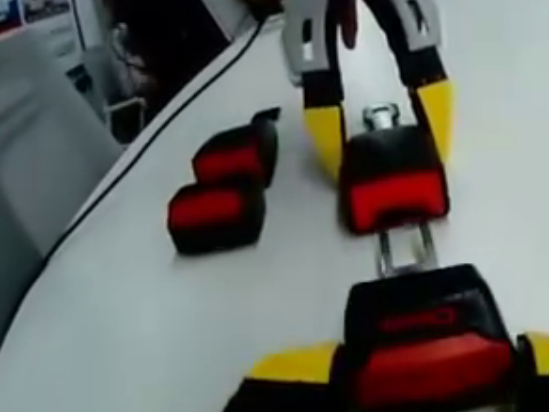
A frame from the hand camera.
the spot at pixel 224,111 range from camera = 17.4 in
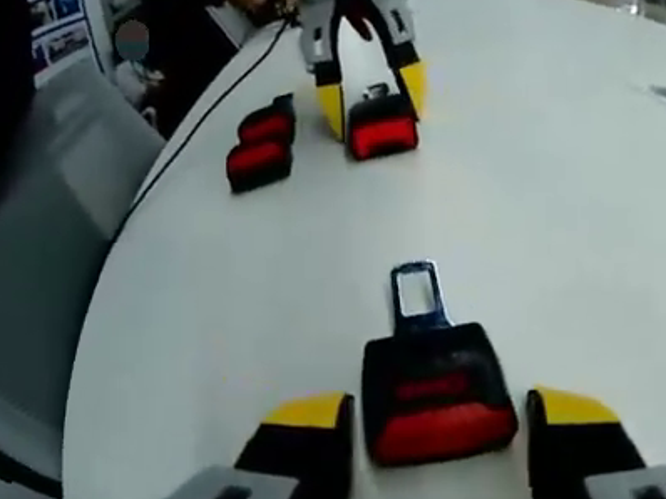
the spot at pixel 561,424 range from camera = 2.7 in
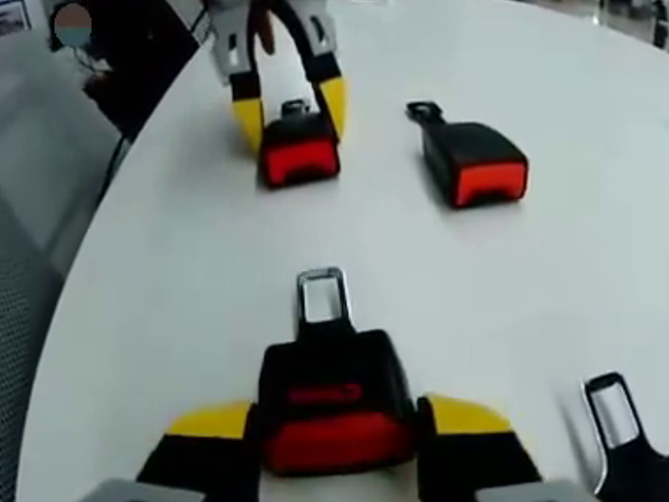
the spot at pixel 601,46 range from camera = 21.0 in
